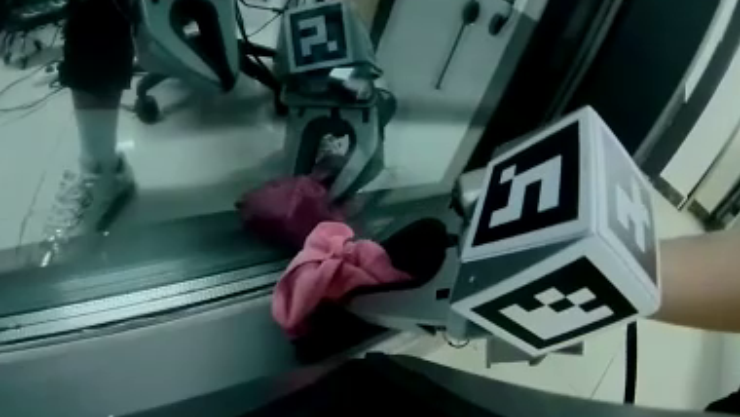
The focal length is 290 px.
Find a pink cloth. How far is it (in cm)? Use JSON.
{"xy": [333, 264], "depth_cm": 20.3}
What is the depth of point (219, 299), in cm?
21.0
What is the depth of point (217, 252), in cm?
23.8
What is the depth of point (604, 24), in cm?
23.3
